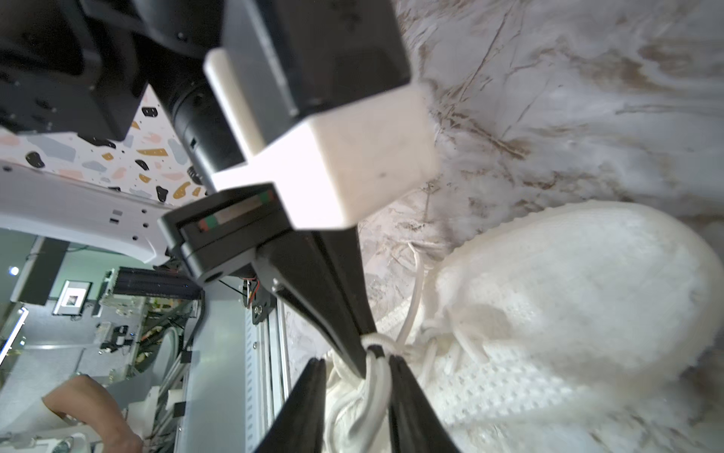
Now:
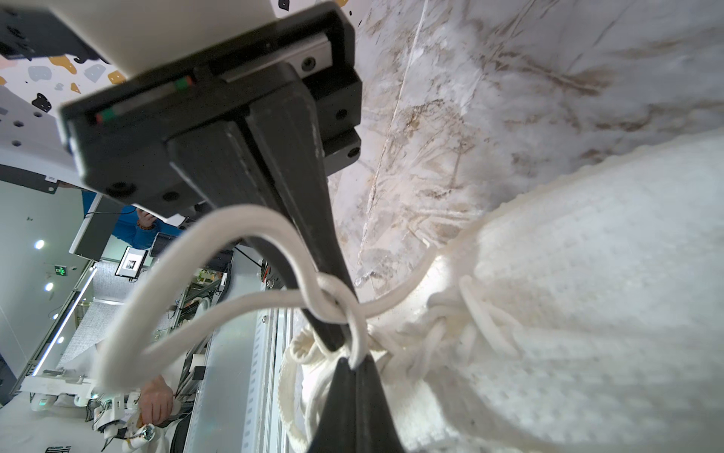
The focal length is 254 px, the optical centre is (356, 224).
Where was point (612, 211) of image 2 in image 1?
[535, 256]
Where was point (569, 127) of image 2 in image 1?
[506, 181]
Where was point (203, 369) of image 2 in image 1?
[183, 405]
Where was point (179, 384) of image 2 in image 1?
[154, 426]
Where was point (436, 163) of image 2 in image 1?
[410, 200]
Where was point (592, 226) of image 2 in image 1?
[524, 266]
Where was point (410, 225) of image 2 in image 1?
[393, 253]
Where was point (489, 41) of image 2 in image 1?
[443, 101]
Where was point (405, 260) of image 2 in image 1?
[392, 283]
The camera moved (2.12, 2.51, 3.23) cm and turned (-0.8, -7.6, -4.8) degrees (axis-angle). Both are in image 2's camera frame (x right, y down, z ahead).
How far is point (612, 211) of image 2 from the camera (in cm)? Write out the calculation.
In image 1: (535, 256)
Lens distortion: small
Without the rotation = (535, 256) rotated by (0.8, 7.6, 4.8) degrees = (587, 274)
Shift in y = 274 - 211 = 63 px
Pixels from centre = 274 - 224 = 50 px
Depth = (focal length × move down - pixels from centre × move ahead) / shift = (254 × 2.51 - 50 × 3.23) / 63 = (637.54 - 161.5) / 63 = 476.04 / 63 = 7.6 cm
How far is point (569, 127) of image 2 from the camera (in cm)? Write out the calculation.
In image 1: (506, 181)
Lens distortion: small
Without the rotation = (506, 181) rotated by (0.8, 7.6, 4.8) degrees = (560, 188)
Shift in y = 188 - 127 = 61 px
Pixels from centre = 188 - 224 = -36 px
Depth = (focal length × move down - pixels from centre × move ahead) / shift = (254 × 2.51 - (-36) × 3.23) / 61 = (637.54 - (-116.28)) / 61 = 753.82 / 61 = 12.4 cm
